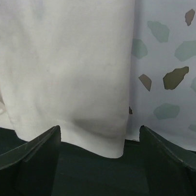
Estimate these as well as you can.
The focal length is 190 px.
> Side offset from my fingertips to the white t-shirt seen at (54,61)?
Left: 3.6 cm
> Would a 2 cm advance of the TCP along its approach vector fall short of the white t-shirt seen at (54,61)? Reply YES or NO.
YES
